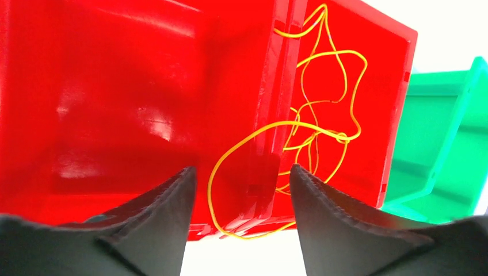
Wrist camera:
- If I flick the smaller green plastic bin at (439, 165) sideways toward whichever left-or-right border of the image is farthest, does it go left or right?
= left
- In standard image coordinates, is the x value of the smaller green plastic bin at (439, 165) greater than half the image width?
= yes
